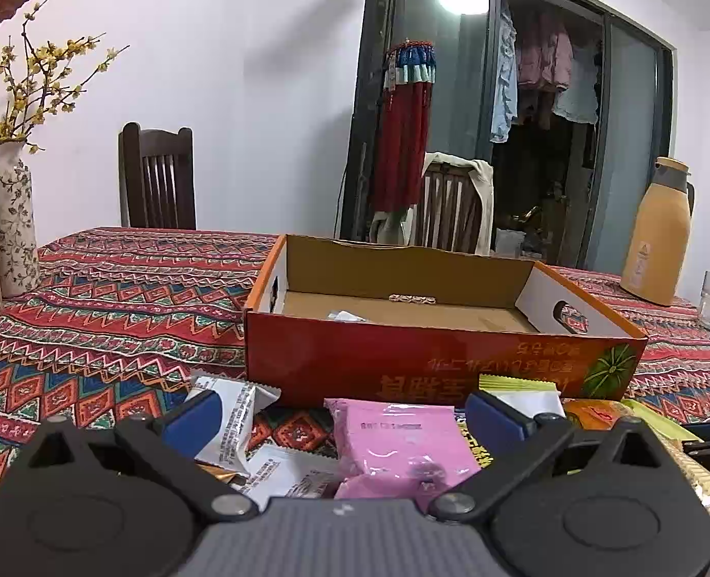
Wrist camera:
How far is the open cardboard box located at (448,363) from me, looking through this camera? Answer in millimetres. Number only.
237

What distance is the pink packet located at (390,439) from the camera at? Answer in millimetres. Number only.
165

What depth would a depth sensor at the camera report for pixel (584,396)? Answer in millimetres. Number only.
265

Give me the depth of the tan thermos located at (657,233). Answer in millimetres. Number only.
595

Guess how far pixel (442,38) is from the lens. Answer in millimetres. Number only.
1794

Tell me how far into the scene pixel (413,450) sits, measured from the camera. Answer in millimetres. Number only.
159

